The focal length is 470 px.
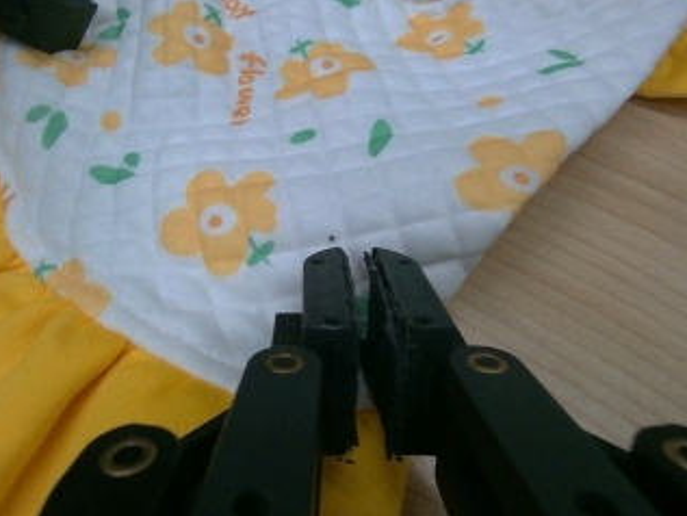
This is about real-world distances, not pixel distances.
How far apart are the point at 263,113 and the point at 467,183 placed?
59 millimetres

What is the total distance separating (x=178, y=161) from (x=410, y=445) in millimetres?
83

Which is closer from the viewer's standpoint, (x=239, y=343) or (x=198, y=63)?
(x=239, y=343)

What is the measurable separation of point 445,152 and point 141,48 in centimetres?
10.8

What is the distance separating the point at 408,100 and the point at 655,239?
75mm

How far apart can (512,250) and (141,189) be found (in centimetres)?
9.5

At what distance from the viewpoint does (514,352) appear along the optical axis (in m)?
0.114

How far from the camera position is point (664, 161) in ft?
0.465

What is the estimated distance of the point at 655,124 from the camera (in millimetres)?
149

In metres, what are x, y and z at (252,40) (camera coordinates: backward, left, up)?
(-0.151, 0.030, 0.071)

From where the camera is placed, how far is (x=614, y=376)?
0.366 feet

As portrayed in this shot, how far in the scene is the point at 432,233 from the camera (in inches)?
3.78

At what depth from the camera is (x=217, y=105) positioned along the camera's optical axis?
131 millimetres

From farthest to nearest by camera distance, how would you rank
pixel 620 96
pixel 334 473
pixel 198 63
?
pixel 198 63 > pixel 620 96 > pixel 334 473

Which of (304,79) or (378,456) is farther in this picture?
(304,79)

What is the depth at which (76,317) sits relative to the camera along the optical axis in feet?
0.314

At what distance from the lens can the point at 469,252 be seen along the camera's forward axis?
0.323ft

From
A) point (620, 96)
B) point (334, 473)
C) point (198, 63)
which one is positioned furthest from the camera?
point (198, 63)

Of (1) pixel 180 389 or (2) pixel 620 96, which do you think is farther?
(2) pixel 620 96

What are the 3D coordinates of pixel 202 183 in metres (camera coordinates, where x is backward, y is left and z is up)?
(-0.105, 0.032, 0.017)

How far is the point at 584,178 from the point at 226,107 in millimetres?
104

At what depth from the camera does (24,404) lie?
0.273 feet

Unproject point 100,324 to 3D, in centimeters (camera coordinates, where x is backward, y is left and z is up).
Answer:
(-9.6, 5.1, -1.4)
